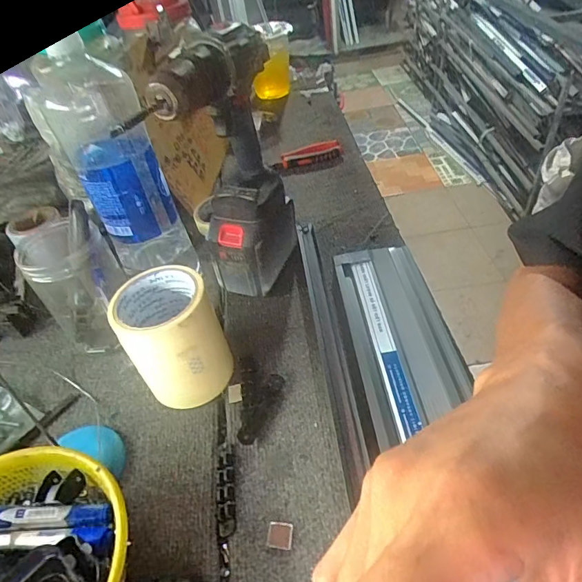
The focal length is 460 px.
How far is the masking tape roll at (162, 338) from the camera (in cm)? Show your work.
Edges: (143, 271), (196, 408)
Actual size ≈ 15.1 cm
Size in the image = √((196 - 143)² + (408 - 271)²) = 147 px
Distance = focal length · actual size / size in the image = 460 · 15.1 / 147 = 47.3 cm
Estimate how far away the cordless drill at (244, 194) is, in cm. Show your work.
Edges: (196, 32), (241, 294)
Actual size ≈ 29.4 cm
Size in the image = √((241 - 196)² + (294 - 32)²) = 266 px
Distance = focal length · actual size / size in the image = 460 · 29.4 / 266 = 50.8 cm
